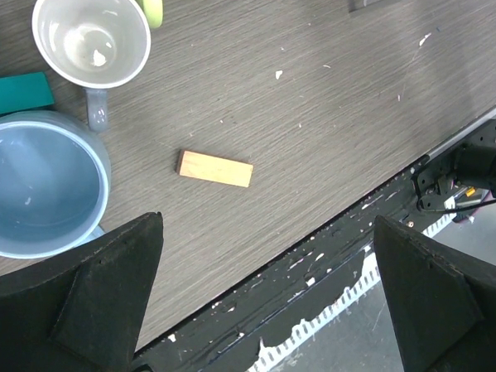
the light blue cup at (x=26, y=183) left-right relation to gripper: left
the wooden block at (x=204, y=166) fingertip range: 21.6 centimetres
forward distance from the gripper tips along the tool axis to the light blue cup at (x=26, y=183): 10.0 centimetres
